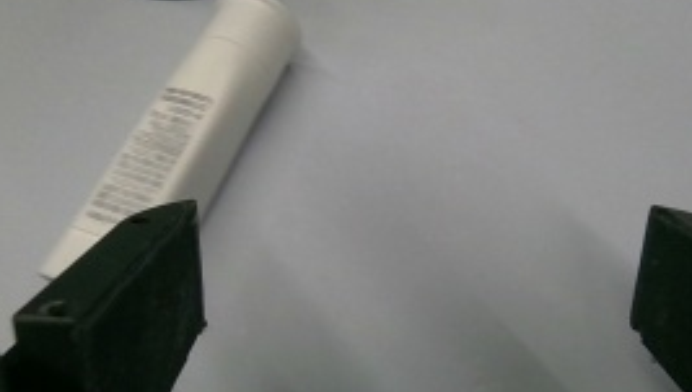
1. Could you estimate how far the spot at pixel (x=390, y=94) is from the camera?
161 millimeters
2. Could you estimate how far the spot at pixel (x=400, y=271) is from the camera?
132 millimeters
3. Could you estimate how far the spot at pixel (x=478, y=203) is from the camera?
140 millimeters
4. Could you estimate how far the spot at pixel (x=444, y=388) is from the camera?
117 millimeters
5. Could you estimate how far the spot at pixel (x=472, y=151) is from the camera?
148 millimeters
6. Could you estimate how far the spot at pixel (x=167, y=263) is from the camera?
77 millimeters
